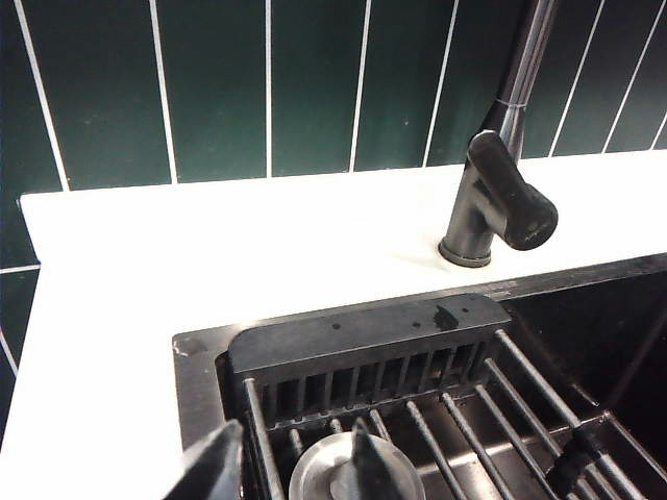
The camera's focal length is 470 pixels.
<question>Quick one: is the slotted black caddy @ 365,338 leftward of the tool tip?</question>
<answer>No.</answer>
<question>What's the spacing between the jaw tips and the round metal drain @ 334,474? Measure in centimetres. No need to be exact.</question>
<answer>24</answer>
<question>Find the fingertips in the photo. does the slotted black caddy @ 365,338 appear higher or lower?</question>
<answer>Higher.</answer>
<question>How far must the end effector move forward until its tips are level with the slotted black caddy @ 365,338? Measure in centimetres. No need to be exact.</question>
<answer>20</answer>
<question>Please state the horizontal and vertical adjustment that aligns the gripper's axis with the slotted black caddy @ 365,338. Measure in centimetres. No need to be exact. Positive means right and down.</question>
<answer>[2, 13]</answer>
